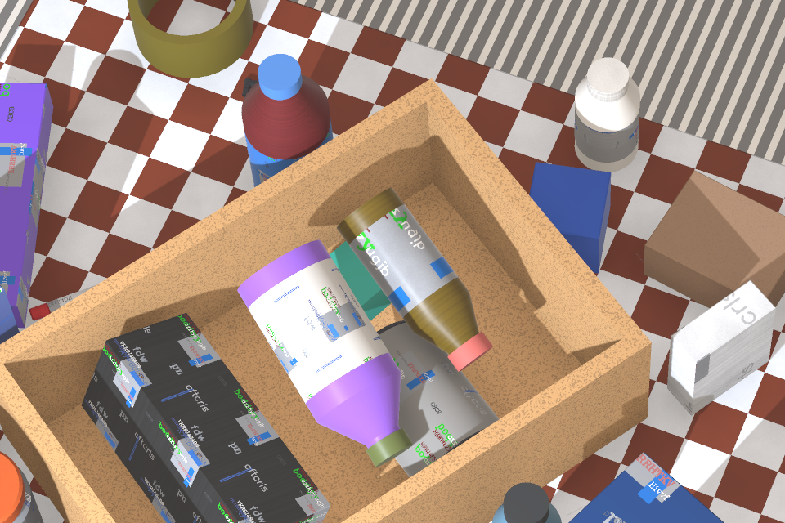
The bottle at [607, 117]: more than 3 ft from the lens or not? Yes.
Range to the spot at pixel [773, 54]? I'd say 10.0 ft.
Give the depth of the block at [575, 206] relative to the camera. Roughly 7.2 ft.
